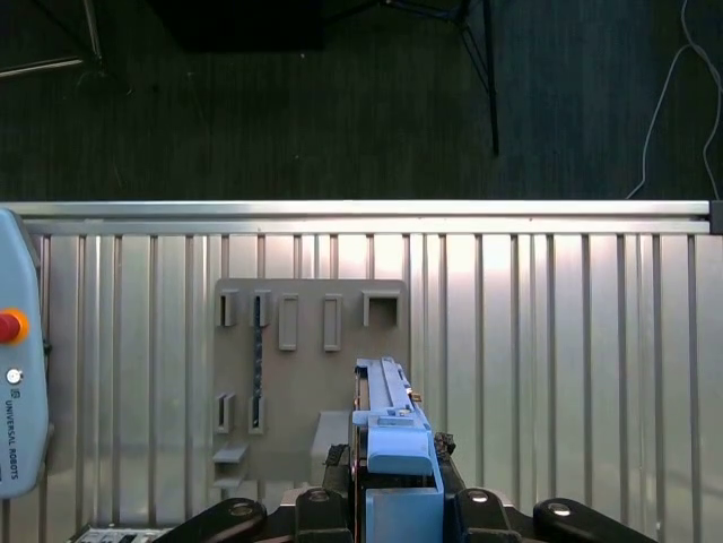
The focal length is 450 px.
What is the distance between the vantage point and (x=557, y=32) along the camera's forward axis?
134.2cm

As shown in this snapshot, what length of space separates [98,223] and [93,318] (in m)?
0.104

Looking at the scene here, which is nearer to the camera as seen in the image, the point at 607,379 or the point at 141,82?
the point at 607,379

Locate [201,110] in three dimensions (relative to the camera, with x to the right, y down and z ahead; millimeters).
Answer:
(-476, -494, 1319)

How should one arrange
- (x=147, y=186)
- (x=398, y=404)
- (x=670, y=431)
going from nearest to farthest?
(x=398, y=404), (x=670, y=431), (x=147, y=186)

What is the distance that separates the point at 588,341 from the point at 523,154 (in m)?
0.970

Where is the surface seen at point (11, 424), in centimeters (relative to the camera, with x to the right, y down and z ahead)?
(-35.0, 14.8, 44.1)

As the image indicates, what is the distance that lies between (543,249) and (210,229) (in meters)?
0.367

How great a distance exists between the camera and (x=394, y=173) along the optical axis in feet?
4.311

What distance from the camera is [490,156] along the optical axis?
1320 mm

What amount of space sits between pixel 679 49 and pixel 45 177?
6.395 feet

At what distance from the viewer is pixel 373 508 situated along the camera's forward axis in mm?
116

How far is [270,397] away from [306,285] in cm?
12.5

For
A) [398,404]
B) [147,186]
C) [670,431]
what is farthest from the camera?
[147,186]

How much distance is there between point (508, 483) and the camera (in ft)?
1.585

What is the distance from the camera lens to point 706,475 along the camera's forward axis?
1.587ft

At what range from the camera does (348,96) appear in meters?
1.322

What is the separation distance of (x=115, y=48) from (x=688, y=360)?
5.192 feet

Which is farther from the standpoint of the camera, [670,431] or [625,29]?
[625,29]

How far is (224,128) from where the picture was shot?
1.318m

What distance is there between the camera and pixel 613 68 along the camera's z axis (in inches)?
52.83

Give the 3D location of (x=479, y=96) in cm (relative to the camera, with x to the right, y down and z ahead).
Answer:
(35.1, -53.6, 132.6)

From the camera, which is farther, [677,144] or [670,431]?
[677,144]
